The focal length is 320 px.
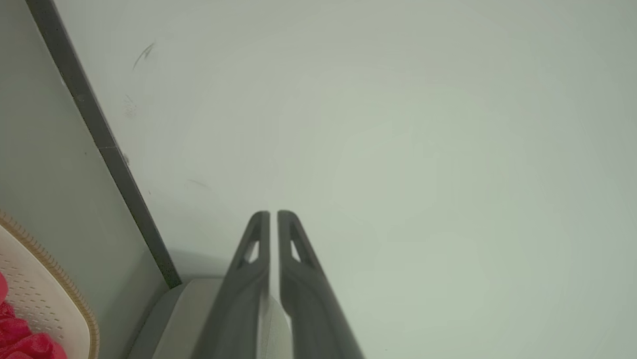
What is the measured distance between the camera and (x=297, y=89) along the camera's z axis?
1.716ft

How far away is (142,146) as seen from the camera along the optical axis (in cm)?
58.0

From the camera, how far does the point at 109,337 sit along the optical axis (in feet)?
1.948

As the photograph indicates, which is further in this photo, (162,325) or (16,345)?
(162,325)

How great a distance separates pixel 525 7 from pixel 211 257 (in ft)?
2.458

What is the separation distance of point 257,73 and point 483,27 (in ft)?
1.107

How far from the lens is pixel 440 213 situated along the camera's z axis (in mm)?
645

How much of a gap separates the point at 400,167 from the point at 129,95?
50.5 centimetres

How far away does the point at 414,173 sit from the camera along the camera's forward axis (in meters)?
0.614

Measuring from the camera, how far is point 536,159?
0.556 meters

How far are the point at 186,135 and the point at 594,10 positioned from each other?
0.651m

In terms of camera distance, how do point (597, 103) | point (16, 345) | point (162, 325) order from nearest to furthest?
point (16, 345), point (597, 103), point (162, 325)

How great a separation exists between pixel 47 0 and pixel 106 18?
0.318 feet

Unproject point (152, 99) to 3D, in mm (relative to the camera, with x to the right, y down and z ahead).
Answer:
(-292, -141, 526)

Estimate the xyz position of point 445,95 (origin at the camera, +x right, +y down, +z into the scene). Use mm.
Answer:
(200, -134, 531)

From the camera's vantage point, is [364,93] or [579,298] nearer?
[364,93]

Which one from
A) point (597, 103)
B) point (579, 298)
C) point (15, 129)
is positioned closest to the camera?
point (15, 129)

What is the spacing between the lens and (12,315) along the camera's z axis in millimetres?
336

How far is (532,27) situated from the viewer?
47.5 centimetres

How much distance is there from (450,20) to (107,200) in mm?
707

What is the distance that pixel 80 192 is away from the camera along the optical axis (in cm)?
54.9

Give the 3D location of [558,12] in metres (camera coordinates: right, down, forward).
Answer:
(0.330, -0.231, 0.463)
